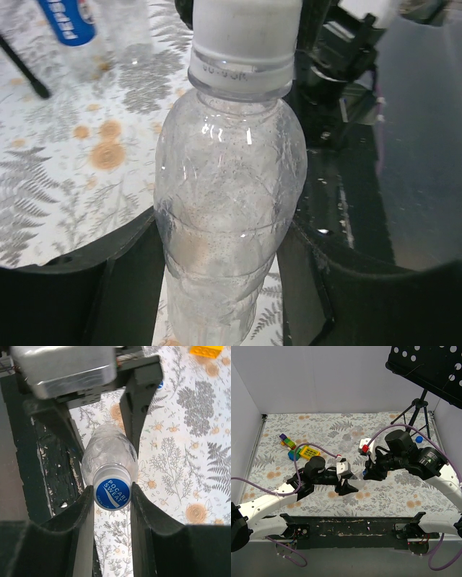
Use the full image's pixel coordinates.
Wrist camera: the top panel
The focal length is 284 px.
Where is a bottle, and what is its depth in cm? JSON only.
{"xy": [227, 203], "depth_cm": 9.4}
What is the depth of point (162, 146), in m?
0.102
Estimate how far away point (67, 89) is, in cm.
42.5
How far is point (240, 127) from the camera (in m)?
0.088
